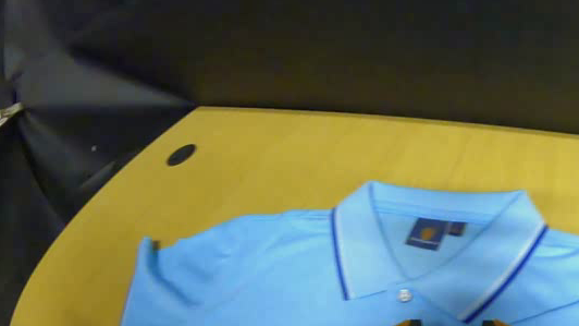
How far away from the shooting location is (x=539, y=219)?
0.197 metres

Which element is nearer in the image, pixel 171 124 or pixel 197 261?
pixel 197 261

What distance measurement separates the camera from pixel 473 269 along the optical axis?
19.6 centimetres

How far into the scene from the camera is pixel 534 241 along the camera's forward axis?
188mm

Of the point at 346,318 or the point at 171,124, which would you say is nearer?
the point at 346,318

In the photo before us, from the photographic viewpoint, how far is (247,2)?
0.334m

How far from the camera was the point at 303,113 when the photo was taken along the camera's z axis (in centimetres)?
49.2

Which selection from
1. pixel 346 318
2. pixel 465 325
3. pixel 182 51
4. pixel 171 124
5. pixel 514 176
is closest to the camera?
pixel 465 325

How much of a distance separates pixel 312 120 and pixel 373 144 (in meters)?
0.119

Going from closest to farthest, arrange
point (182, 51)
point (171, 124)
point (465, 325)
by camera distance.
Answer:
1. point (465, 325)
2. point (182, 51)
3. point (171, 124)

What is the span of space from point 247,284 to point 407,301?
12.4 cm

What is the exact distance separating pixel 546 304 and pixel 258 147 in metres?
0.383

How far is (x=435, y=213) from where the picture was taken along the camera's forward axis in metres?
0.250

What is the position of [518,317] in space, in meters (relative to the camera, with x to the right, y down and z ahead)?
(0.125, 0.109, 0.155)

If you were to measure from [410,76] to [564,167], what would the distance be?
0.180m

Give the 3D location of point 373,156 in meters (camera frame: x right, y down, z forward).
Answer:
(0.087, -0.008, 0.352)

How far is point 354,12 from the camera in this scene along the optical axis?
0.922ft

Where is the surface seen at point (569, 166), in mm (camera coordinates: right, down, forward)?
(241, 2, 232)

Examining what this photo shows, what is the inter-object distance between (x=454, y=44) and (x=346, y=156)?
0.173 m

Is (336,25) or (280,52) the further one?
(280,52)

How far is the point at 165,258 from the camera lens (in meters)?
0.336

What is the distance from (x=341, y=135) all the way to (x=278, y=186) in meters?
0.104

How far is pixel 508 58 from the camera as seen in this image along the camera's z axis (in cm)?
23.4
